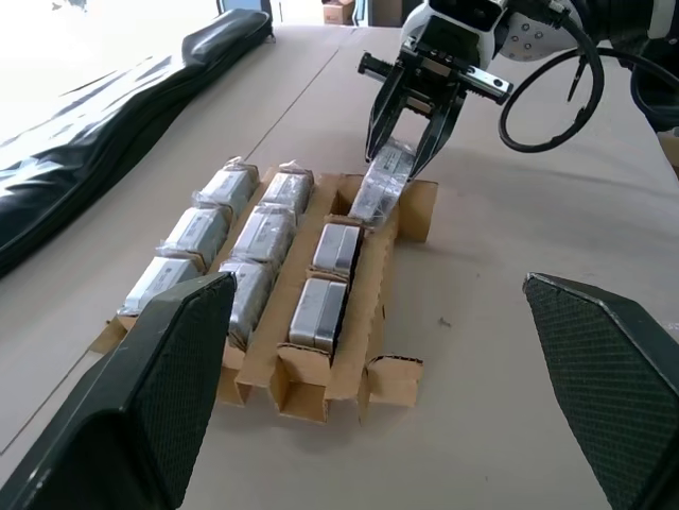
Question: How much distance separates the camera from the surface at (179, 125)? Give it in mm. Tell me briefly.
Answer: The depth is 458 millimeters.

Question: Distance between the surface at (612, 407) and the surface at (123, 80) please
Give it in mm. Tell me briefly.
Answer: The distance is about 533 millimeters.

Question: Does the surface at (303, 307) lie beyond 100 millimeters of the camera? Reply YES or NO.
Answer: YES

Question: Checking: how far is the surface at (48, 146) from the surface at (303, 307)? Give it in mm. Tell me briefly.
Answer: Around 308 millimeters, point to point.

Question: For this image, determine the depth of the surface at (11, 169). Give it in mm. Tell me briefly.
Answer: Estimated at 344 millimeters.

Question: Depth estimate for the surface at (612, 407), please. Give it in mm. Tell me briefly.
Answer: It's roughly 70 millimeters from the lens.

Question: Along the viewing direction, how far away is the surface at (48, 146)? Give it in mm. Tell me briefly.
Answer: Close to 360 millimeters.

